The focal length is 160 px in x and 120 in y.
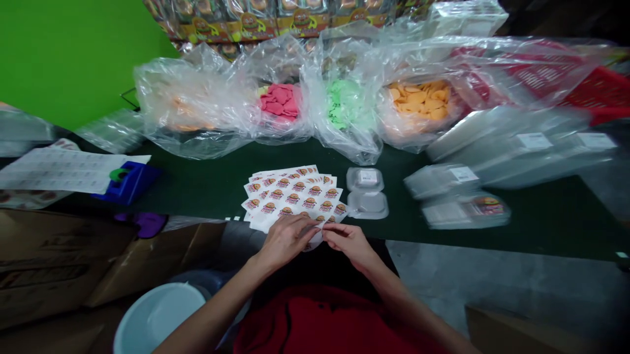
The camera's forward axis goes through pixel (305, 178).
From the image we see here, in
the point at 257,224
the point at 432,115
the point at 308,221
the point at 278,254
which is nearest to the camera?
the point at 278,254

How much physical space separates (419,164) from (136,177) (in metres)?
0.84

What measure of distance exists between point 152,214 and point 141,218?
0.125 feet

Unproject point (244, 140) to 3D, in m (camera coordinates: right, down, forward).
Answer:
(-0.216, -0.180, 0.554)

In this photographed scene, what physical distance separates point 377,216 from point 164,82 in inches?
28.12

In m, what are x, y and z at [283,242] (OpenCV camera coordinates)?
(-0.041, 0.153, 0.283)

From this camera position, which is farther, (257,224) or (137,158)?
(137,158)

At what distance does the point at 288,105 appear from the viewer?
0.57 m

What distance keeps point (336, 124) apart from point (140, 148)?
2.349ft

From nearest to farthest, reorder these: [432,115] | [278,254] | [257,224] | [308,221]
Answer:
1. [278,254]
2. [308,221]
3. [257,224]
4. [432,115]

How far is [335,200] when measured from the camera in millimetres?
396

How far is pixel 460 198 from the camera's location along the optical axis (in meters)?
0.31

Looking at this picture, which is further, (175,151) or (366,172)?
(175,151)

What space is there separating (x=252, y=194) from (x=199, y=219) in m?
0.45

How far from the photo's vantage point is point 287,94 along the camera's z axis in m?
0.57

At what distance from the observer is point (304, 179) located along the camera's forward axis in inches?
17.83

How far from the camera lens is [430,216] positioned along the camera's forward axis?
370 millimetres

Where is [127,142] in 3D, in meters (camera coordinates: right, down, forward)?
(-0.612, -0.166, 0.535)

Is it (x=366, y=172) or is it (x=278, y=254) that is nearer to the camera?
(x=278, y=254)

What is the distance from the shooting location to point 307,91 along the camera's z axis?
0.47 m

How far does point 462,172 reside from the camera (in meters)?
0.31

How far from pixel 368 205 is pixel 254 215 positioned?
0.940 feet

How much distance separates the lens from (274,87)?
1.931 feet
